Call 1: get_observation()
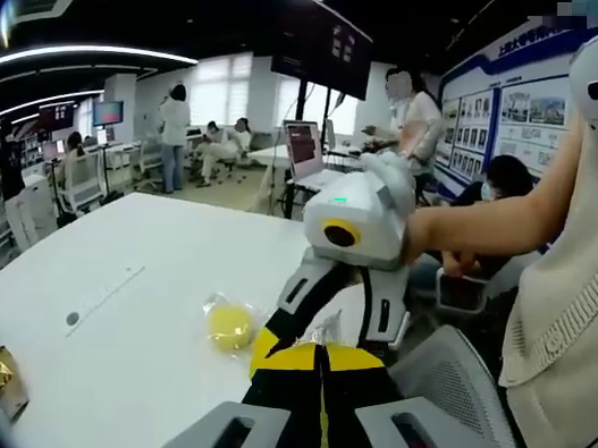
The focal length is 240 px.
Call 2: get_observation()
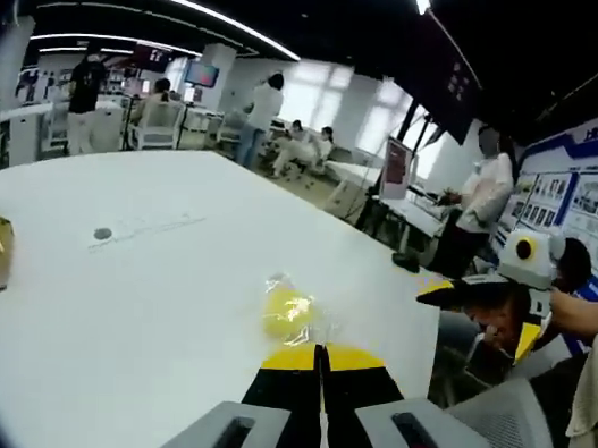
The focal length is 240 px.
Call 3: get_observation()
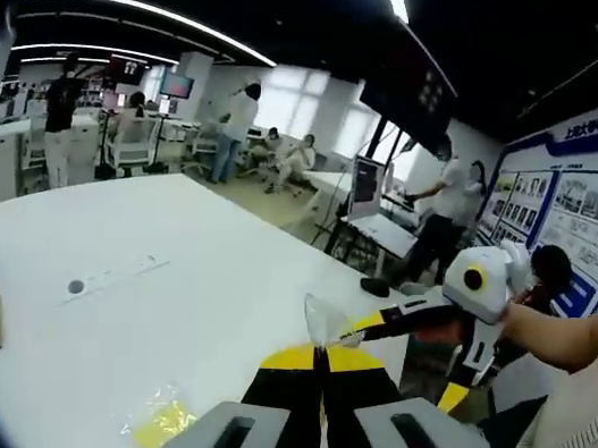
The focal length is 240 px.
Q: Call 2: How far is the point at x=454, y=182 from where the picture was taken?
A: about 12 feet
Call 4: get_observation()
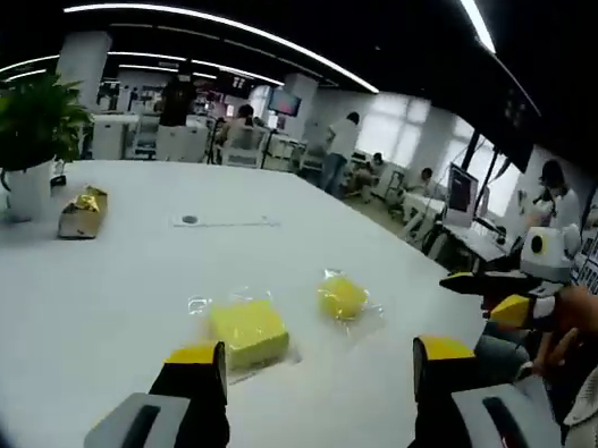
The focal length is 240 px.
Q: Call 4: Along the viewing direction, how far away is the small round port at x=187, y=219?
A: about 2 feet
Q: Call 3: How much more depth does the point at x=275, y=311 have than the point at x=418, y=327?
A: about 1 foot
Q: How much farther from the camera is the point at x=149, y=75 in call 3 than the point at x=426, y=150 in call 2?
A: 2 feet
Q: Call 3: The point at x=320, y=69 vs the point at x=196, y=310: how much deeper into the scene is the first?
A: about 13 feet
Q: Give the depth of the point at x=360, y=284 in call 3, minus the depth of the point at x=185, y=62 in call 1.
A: -12 feet
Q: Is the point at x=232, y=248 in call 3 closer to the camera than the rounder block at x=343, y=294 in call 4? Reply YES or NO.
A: NO
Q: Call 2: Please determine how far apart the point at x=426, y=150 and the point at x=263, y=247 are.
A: about 15 feet
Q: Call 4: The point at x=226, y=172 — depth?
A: about 3 feet
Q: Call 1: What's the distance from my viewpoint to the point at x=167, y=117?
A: about 10 feet
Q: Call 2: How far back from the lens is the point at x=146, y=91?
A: about 8 feet
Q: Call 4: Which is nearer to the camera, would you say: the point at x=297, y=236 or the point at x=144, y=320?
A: the point at x=144, y=320
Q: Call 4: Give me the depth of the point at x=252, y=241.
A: about 2 feet
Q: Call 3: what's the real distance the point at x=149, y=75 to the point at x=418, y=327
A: about 24 feet
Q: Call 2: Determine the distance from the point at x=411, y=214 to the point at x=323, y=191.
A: about 11 feet
